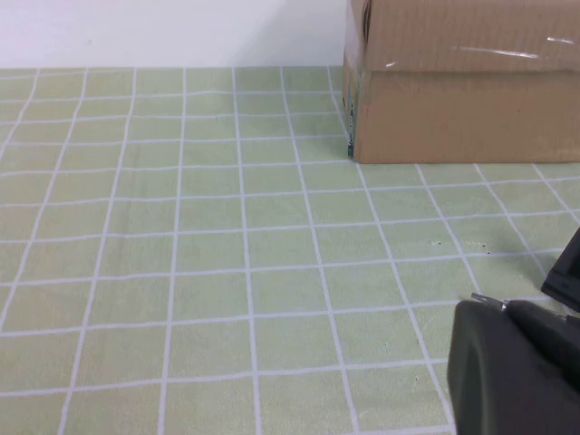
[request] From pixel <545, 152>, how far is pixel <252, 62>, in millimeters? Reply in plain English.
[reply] About 297 millimetres, straight-line.
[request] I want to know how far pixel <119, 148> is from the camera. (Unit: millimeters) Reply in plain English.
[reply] Around 465 millimetres.
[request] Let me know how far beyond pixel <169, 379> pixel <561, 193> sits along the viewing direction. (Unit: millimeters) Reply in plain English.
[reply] 124 millimetres, approximately.
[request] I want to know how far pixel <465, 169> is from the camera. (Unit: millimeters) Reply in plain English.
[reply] Estimated at 451 millimetres.
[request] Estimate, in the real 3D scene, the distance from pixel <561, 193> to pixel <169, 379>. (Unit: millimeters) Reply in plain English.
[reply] Close to 322 millimetres.
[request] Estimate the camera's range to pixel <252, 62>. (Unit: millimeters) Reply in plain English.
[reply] It's roughly 574 millimetres from the lens.
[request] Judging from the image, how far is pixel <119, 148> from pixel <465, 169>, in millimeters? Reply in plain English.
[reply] roughly 288 millimetres
